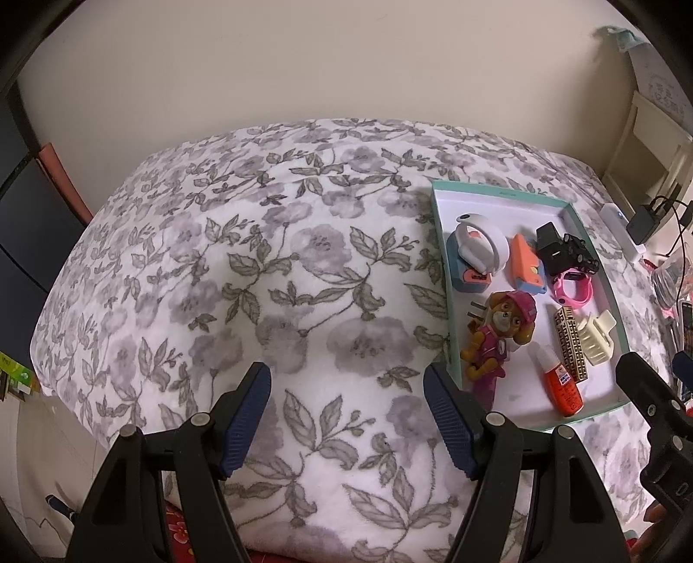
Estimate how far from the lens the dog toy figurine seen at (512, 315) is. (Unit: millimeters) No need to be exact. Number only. 173
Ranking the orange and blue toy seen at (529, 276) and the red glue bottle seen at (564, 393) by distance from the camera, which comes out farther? orange and blue toy
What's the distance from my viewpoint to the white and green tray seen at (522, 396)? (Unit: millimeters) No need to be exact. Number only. 191
